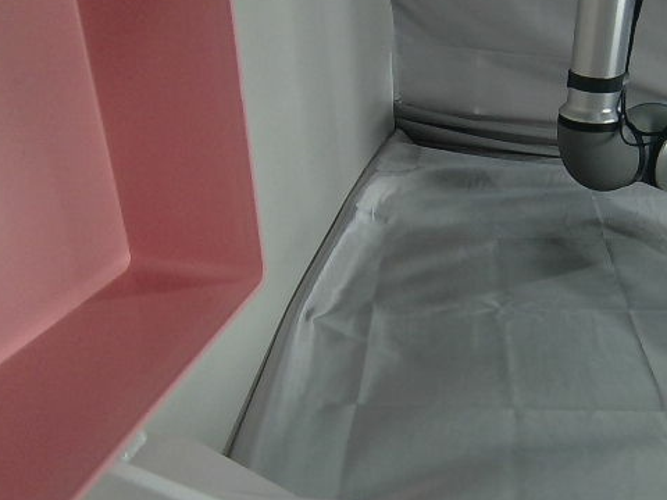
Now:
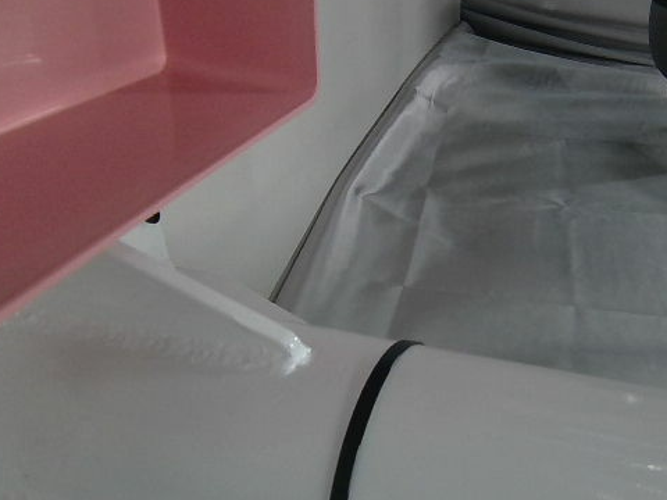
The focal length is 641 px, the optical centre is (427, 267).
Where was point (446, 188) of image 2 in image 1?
[391, 300]
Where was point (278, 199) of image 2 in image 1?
[235, 340]
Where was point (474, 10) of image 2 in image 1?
[407, 118]
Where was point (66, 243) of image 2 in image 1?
[69, 476]
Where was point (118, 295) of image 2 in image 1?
[108, 499]
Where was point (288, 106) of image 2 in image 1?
[240, 296]
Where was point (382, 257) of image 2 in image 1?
[335, 377]
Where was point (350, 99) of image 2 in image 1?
[296, 231]
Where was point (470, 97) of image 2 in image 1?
[408, 206]
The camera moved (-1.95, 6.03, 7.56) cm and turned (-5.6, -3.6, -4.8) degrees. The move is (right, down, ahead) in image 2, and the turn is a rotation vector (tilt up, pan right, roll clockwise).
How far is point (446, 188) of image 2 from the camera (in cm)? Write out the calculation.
In image 1: (391, 300)
Lens distortion: small
Corrected for the turn = (391, 300) rotated by (5.6, 3.6, 4.8) degrees = (431, 236)
Disparity in y = 236 - 188 = 48 px
Pixels from centre = 236 - 267 = -31 px
Depth = (focal length · move down - pixels from centre · move ahead) / disparity = (641 · 6.03 - (-31) · 7.56) / 48 = (3865.23 - (-234.36)) / 48 = 4099.59 / 48 = 85.4 cm
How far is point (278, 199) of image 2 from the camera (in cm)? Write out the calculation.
In image 1: (235, 340)
Lens distortion: small
Corrected for the turn = (235, 340) rotated by (5.6, 3.6, 4.8) degrees = (276, 262)
Disparity in y = 262 - 199 = 63 px
Pixels from centre = 262 - 267 = -5 px
Depth = (focal length · move down - pixels from centre · move ahead) / disparity = (641 · 6.03 - (-5) · 7.56) / 63 = (3865.23 - (-37.8)) / 63 = 3903.03 / 63 = 62.0 cm
